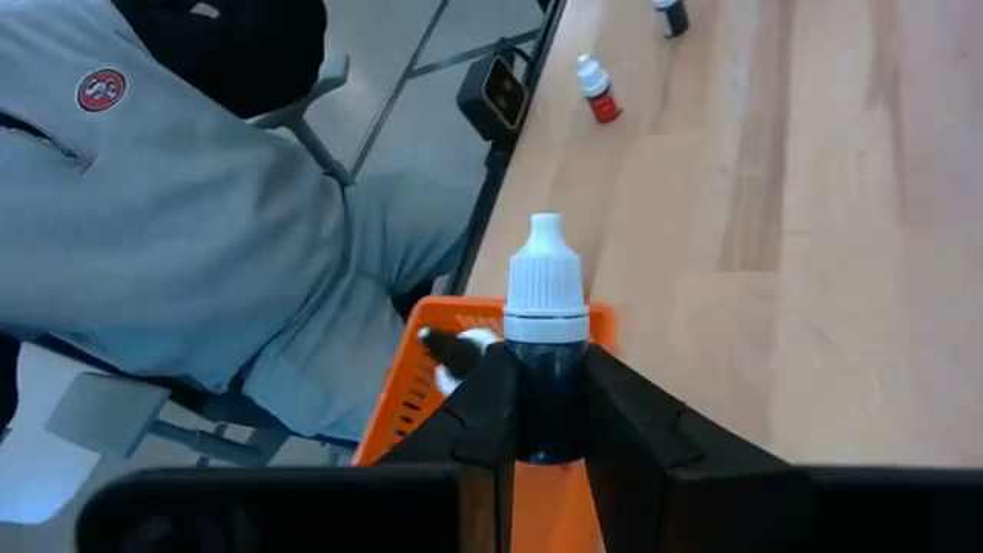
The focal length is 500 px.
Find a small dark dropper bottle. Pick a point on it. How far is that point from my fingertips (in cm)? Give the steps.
Where the fingertips would meet: pixel (541, 364), depth ~ 10.9 cm
Small dark dropper bottle: pixel (547, 314), depth ~ 9.5 cm
Forward = object depth - fingertip depth = 9.5 - 10.9 = -1.4 cm
Right of the fingertips ~ 0.0 cm
Down from the fingertips ~ -1.2 cm
Distance = sqrt(forward**2 + right**2 + down**2) = sqrt((-1.4)**2 + 0.0**2 + (-1.2)**2) = 1.8 cm
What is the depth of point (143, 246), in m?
0.589
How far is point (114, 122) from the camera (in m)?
0.561
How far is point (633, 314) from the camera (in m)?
0.262
